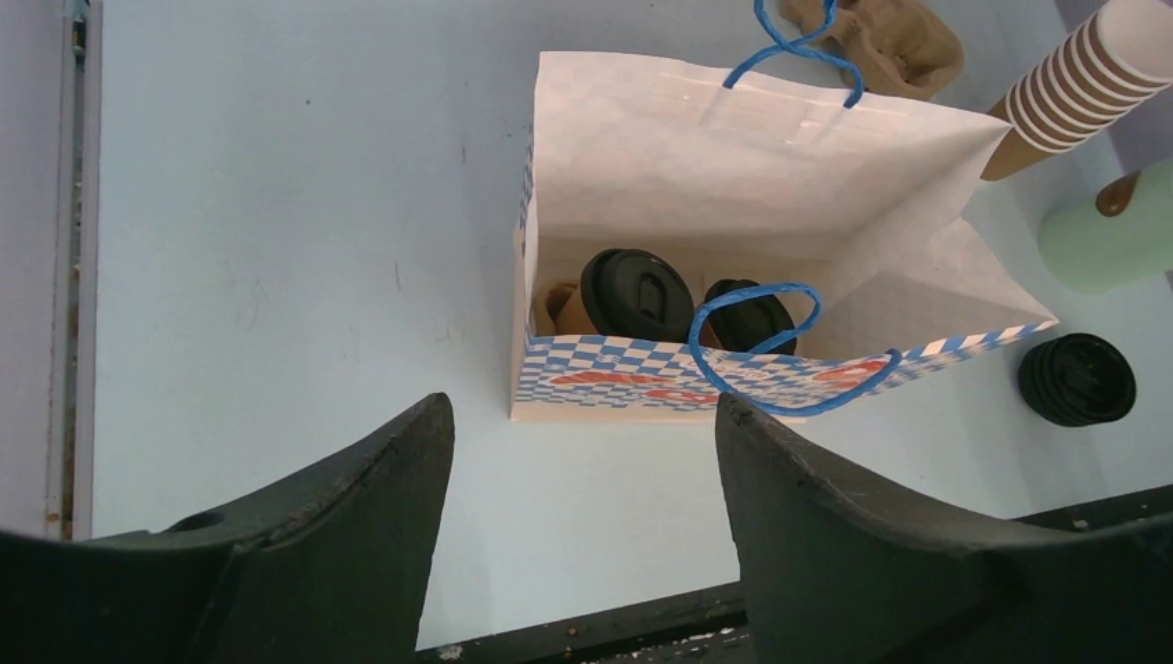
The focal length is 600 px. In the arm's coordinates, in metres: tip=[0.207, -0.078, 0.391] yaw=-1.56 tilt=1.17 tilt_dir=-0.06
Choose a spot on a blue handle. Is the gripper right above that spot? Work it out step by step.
Blue handle: pixel (731, 82)
Where the gripper would land: (515, 476)
Gap right in the picture ≈ 0.101 m
Gap up in the picture ≈ 0.200 m
Picture right, in the arm's axes = (cos(yaw), sin(yaw)) = (cos(-1.56), sin(-1.56)) = (0.011, -1.000)
Picture up, in the arm's axes = (-sin(yaw), cos(yaw)) = (1.000, 0.011)
Move = gap right × picture right + gap up × picture up = 0.101 × (0.011, -1.000) + 0.200 × (1.000, 0.011) = (0.201, -0.099) m
Goal = tip + move = (0.207, -0.078) + (0.201, -0.099) = (0.408, -0.177) m
Length of the move = √(0.201² + (-0.099)²) = 0.224 m
Lined up (within 0.02 m)? 0.224 ≥ 0.02, so no
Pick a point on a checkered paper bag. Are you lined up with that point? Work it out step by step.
Checkered paper bag: pixel (771, 186)
Where the gripper would land: (515, 476)
Gap right in the picture ≈ 0.170 m
Gap up in the picture ≈ 0.196 m
Picture right, in the arm's axes = (cos(yaw), sin(yaw)) = (cos(-1.56), sin(-1.56)) = (0.011, -1.000)
Picture up, in the arm's axes = (-sin(yaw), cos(yaw)) = (1.000, 0.011)
Move = gap right × picture right + gap up × picture up = 0.170 × (0.011, -1.000) + 0.196 × (1.000, 0.011) = (0.198, -0.168) m
Goal = tip + move = (0.207, -0.078) + (0.198, -0.168) = (0.405, -0.246) m
Length of the move = √(0.198² + (-0.168)²) = 0.260 m
Lined up (within 0.02 m)? 0.260 ≥ 0.02, so no
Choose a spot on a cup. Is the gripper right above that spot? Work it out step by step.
Cup: pixel (628, 300)
Where the gripper would land: (515, 476)
Gap right in the picture ≈ 0.062 m
Gap up in the picture ≈ 0.103 m
Picture right, in the arm's axes = (cos(yaw), sin(yaw)) = (cos(-1.56), sin(-1.56)) = (0.011, -1.000)
Picture up, in the arm's axes = (-sin(yaw), cos(yaw)) = (1.000, 0.011)
Move = gap right × picture right + gap up × picture up = 0.062 × (0.011, -1.000) + 0.103 × (1.000, 0.011) = (0.104, -0.061) m
Goal = tip + move = (0.207, -0.078) + (0.104, -0.061) = (0.311, -0.139) m
Length of the move = √(0.104² + (-0.061)²) = 0.121 m
Lined up (within 0.02 m)? 0.121 ≥ 0.02, so no
